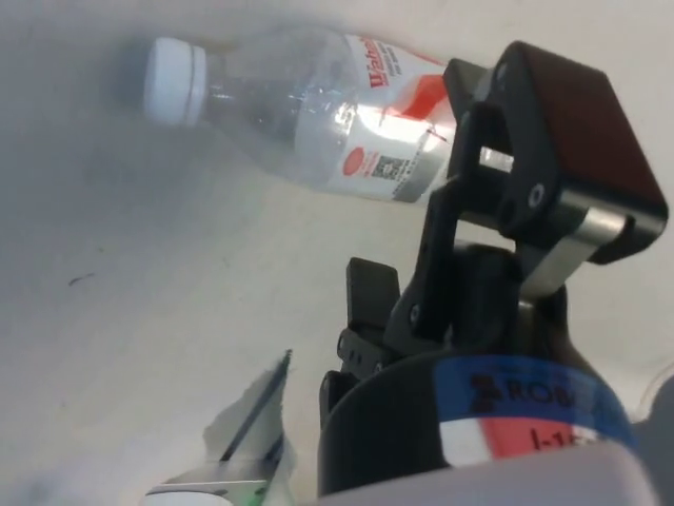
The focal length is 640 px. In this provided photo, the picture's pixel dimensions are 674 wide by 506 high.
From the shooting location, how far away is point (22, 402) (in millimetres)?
423

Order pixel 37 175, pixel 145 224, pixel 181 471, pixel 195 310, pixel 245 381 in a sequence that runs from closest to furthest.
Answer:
pixel 37 175 < pixel 145 224 < pixel 195 310 < pixel 245 381 < pixel 181 471

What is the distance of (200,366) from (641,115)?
1.041 feet

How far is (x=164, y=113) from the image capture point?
0.244 metres

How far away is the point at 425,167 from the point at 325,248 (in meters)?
0.128

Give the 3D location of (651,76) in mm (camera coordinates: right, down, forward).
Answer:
(168, -101, 346)

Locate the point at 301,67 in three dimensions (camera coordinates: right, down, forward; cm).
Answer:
(-1.4, -7.7, 25.1)

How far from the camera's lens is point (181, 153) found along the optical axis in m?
0.310

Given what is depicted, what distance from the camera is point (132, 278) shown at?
1.195 ft

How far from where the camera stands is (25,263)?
1.107ft

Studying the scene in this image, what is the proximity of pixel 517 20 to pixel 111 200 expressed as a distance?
21.4 cm

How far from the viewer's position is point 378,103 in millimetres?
248

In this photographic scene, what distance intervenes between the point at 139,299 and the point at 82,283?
0.034m

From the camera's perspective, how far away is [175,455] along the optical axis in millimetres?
517

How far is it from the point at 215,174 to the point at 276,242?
6.3 cm

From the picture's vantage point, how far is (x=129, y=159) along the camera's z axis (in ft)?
1.003

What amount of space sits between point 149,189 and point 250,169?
0.168ft

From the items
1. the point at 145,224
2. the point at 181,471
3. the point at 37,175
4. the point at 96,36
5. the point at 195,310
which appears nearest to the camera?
the point at 96,36

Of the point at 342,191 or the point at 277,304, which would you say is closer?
the point at 342,191

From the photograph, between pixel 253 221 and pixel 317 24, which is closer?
pixel 317 24

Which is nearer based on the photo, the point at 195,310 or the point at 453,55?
the point at 453,55

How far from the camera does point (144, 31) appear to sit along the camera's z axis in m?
0.263

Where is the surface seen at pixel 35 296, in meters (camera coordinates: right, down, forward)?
(-0.167, 0.018, 0.357)
